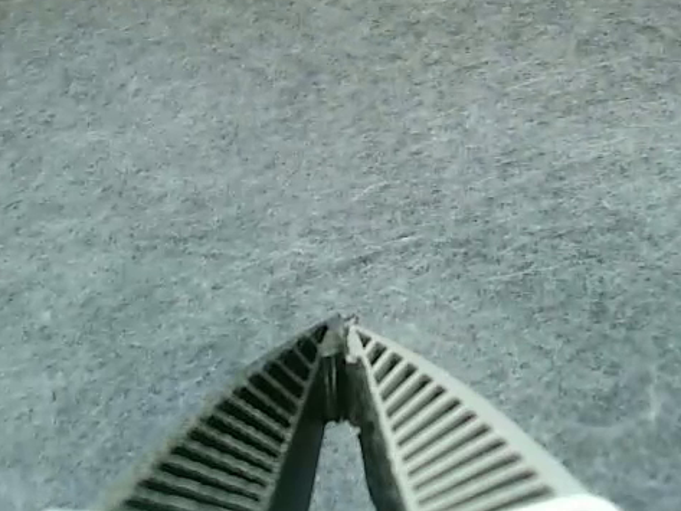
1. Please tell me the depth of the spot at pixel (39,310) as seen from the camera.
About 23.8 cm
2. Estimate depth: the counter at (356,102).
About 25.1 cm
3. Are the camera and the spot at pixel (284,117) more than 50 cm apart? Return a boolean.
False
4. Estimate the distance from the camera to the spot at pixel (673,140).
About 20.5 cm
